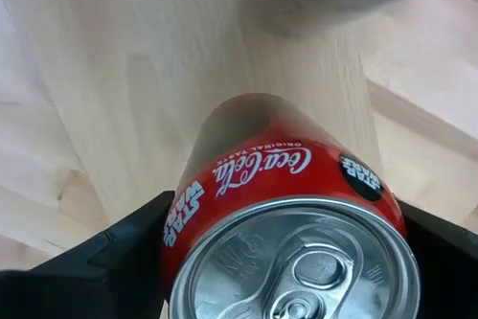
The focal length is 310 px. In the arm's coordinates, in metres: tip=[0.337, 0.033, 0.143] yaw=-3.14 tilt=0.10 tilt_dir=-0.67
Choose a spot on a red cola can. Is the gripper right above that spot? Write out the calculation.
Red cola can: pixel (288, 258)
Where the gripper would land: (284, 209)
Error right in the image ≈ 0.000 m
Error up in the image ≈ 0.010 m, ignoring height (the point only appears below the landing spot because of the viewpoint)
Image right, in the arm's axes = (cos(yaw), sin(yaw)) = (cos(-3.14), sin(-3.14)) = (-1.000, -0.002)
Image up, in the arm's axes = (-sin(yaw), cos(yaw)) = (0.002, -1.000)
Move = error right · image right + error up · image up = 0.000 · (-1.000, -0.002) + 0.010 · (0.002, -1.000) = (0.000, -0.010) m
Target = tip + move = (0.337, 0.033) + (0.000, -0.010) = (0.337, 0.023) m
Length of the move = √(0.000² + (-0.010)²) = 0.010 m
Lined up (within 0.02 m)? 0.010 < 0.02, so yes
